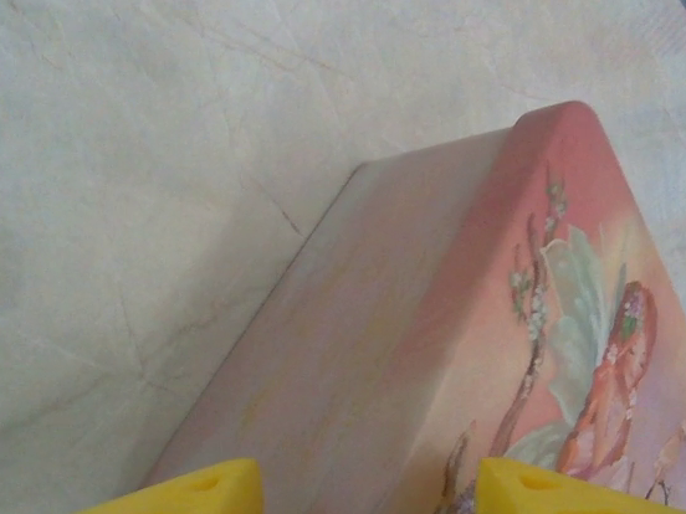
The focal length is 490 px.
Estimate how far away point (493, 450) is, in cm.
10.4
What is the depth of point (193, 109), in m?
0.146
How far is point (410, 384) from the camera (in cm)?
9.5
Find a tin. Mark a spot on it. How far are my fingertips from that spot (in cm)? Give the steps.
Where the fingertips would meet: at (368, 484), depth ~ 9.3 cm
Tin: at (471, 312), depth ~ 9.8 cm
Ahead = object depth - fingertip depth = 9.8 - 9.3 = 0.5 cm
Right of the fingertips ~ 2.1 cm
Down from the fingertips ~ -3.3 cm
Straight-line distance = sqrt(ahead**2 + right**2 + down**2) = sqrt(0.5**2 + 2.1**2 + (-3.3)**2) = 3.9 cm
